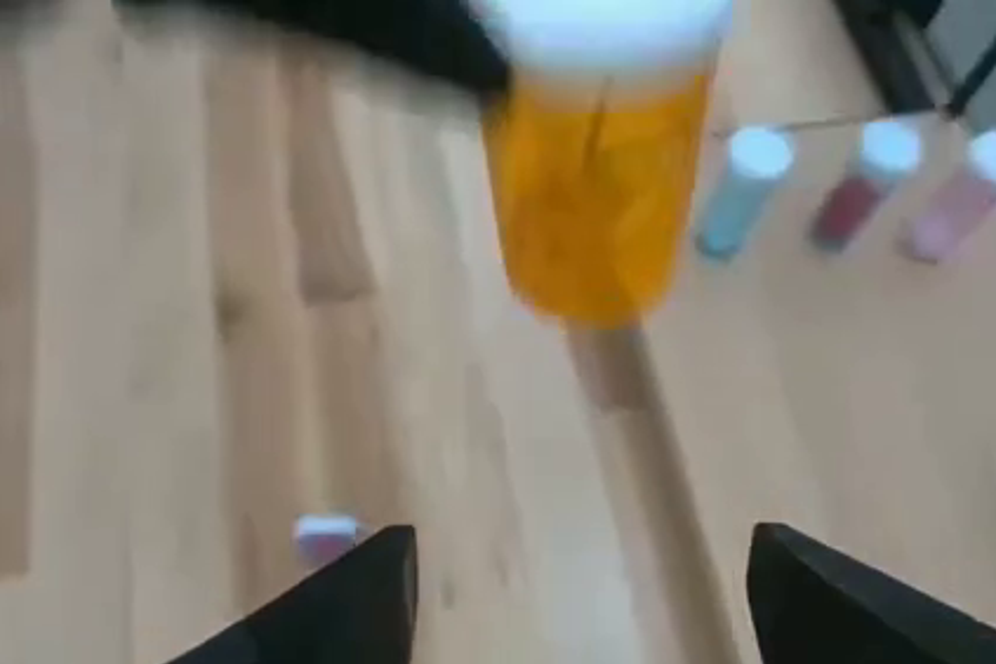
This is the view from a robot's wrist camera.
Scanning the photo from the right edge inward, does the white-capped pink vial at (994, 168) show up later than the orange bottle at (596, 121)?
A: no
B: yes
A
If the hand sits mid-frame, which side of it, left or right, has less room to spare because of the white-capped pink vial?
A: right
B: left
A
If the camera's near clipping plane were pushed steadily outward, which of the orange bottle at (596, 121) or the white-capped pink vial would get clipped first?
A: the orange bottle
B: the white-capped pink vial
A
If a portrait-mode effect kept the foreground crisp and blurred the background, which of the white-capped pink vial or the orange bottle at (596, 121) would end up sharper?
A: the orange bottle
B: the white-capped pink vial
A
